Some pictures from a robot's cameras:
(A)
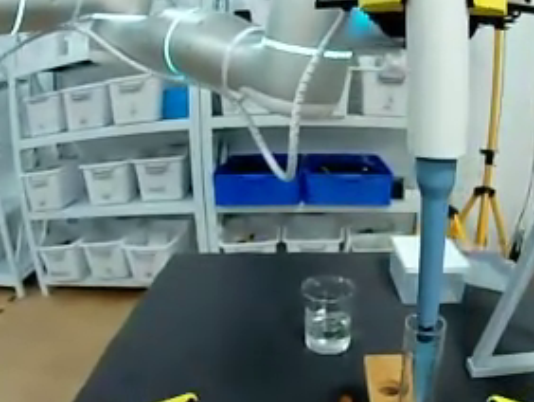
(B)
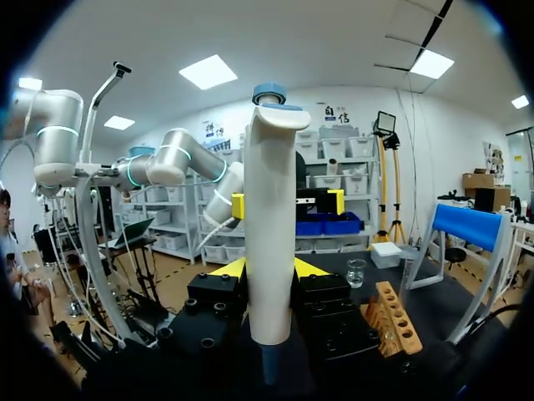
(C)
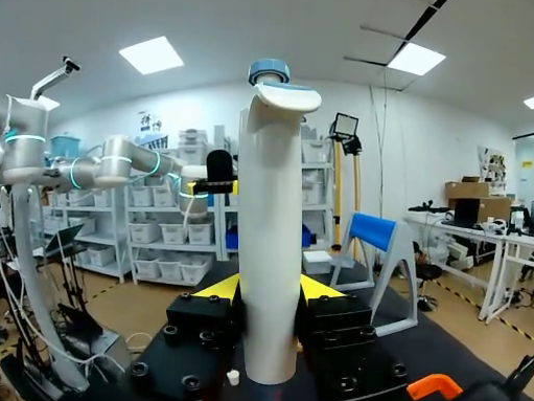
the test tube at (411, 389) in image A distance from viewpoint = 18 centimetres
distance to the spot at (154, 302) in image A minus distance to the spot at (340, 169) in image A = -159 centimetres
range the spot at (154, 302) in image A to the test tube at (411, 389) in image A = 52 centimetres
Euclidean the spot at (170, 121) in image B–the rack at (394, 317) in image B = 413 centimetres
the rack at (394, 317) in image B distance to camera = 20 centimetres
